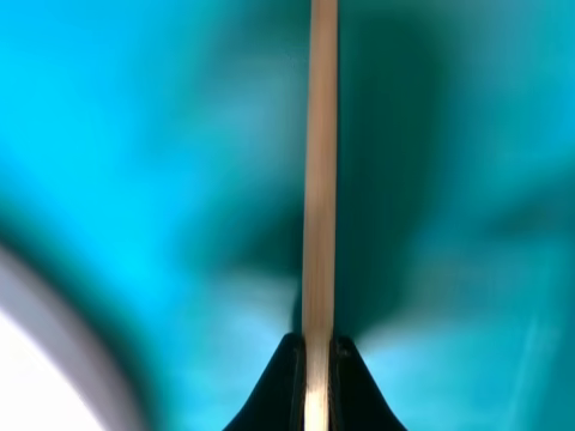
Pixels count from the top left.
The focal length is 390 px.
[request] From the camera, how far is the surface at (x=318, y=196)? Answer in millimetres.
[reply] roughly 81 mm
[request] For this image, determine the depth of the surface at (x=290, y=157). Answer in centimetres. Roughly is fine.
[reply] roughly 8 cm
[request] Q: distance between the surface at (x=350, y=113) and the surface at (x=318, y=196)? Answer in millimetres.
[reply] roughly 18 mm
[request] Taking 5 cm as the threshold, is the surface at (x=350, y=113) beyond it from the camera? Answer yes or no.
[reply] yes
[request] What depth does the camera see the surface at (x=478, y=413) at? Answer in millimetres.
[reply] roughly 103 mm
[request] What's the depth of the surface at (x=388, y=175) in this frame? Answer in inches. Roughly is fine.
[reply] roughly 3 in
